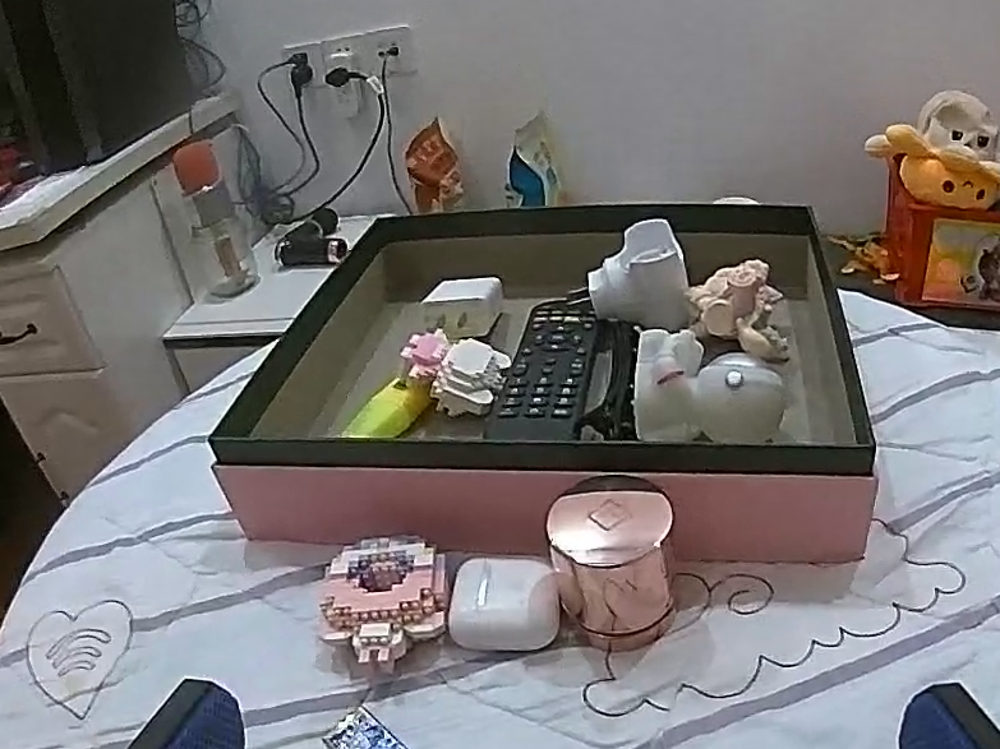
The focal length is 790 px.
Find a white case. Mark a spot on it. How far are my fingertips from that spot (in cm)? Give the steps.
Where the fingertips would meet: pixel (573, 686), depth ≈ 12.9 cm
White case: pixel (503, 605), depth ≈ 29.5 cm
Ahead = object depth − fingertip depth = 29.5 − 12.9 = 16.6 cm
Right of the fingertips ≈ -2.5 cm
Down from the fingertips ≈ 1.5 cm
Straight-line distance = √(ahead² + right² + down²) = √(16.6² + (-2.5)² + 1.5²) = 16.9 cm
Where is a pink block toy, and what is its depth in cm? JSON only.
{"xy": [382, 593], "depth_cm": 29.6}
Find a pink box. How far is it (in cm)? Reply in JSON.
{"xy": [544, 411], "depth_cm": 37.3}
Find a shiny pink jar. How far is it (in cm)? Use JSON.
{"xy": [609, 560], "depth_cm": 26.7}
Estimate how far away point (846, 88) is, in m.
1.072
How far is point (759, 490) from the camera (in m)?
0.294
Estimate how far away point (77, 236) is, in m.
0.942
